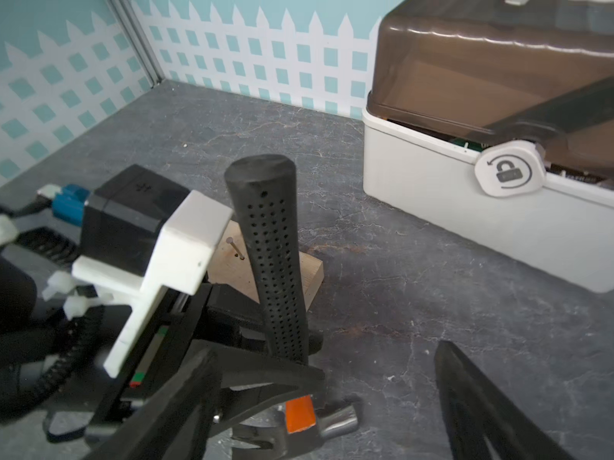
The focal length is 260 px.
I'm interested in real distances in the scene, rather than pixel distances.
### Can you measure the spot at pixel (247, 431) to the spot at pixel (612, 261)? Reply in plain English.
The vector from the spot at pixel (247, 431) to the spot at pixel (612, 261) has a length of 39 cm.

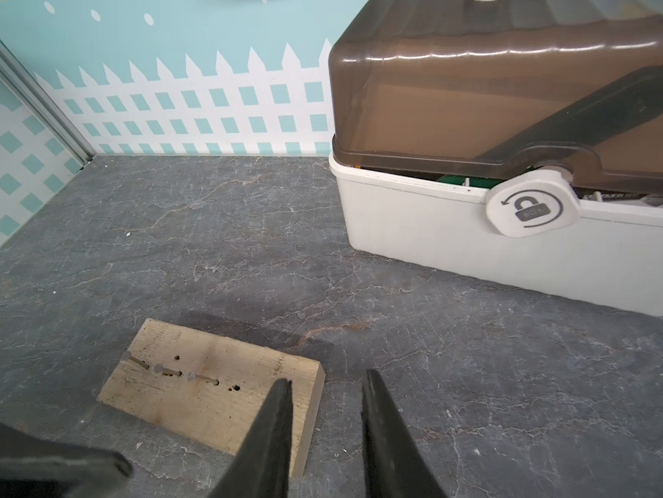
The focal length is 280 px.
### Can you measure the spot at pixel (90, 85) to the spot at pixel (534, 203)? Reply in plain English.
The vector from the spot at pixel (90, 85) to the spot at pixel (534, 203) has a length of 75 cm.

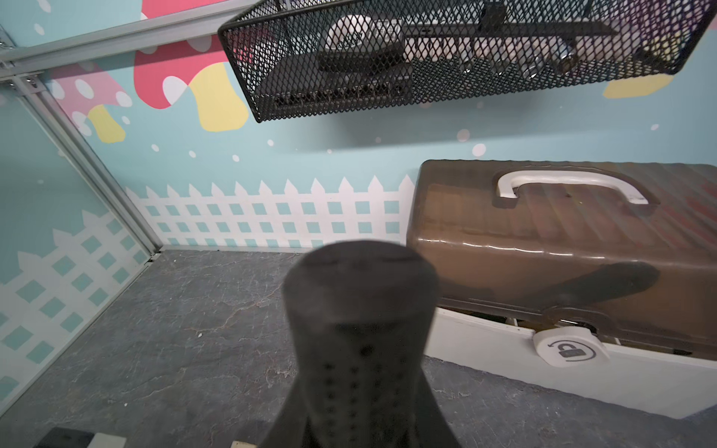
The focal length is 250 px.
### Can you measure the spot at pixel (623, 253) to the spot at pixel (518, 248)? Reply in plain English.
The vector from the spot at pixel (623, 253) to the spot at pixel (518, 248) has a length of 7 cm.

